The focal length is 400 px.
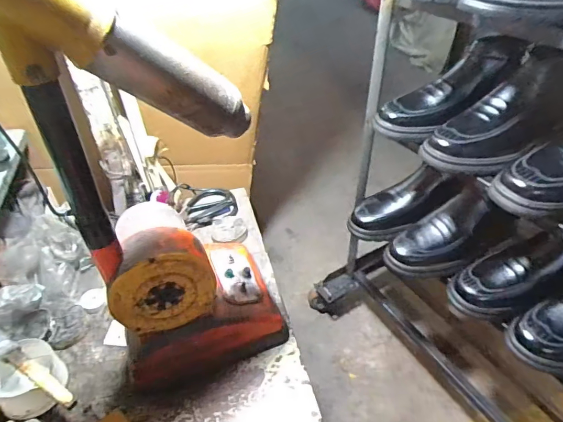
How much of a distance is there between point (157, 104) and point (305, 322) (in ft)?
2.765

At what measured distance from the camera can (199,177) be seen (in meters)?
0.964

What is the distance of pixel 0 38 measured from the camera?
0.948ft

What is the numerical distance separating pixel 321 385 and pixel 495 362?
1.251ft

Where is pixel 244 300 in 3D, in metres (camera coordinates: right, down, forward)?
(-0.056, 0.134, 0.604)

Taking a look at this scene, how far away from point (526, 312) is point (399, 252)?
8.09 inches

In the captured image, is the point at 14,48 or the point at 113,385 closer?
the point at 14,48

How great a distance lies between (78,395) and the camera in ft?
1.820

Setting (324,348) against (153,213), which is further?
(324,348)

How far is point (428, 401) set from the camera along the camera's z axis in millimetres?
929

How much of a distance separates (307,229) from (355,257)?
0.356 m

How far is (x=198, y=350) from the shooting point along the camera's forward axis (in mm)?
567

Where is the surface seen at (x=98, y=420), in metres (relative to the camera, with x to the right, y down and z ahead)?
(-0.253, 0.289, 0.547)

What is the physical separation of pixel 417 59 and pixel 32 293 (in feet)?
7.720

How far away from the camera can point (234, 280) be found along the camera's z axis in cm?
62.4

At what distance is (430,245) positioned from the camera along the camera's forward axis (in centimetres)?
72.7

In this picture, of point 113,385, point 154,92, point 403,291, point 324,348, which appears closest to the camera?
point 154,92

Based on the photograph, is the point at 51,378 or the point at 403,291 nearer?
the point at 51,378

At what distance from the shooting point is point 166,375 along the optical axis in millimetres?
546

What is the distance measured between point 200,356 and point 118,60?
16.24 inches

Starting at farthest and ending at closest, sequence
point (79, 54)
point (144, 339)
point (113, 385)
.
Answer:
point (113, 385)
point (144, 339)
point (79, 54)

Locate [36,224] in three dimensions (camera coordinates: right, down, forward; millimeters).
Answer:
(-446, 25, 700)

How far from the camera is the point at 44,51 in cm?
31.0
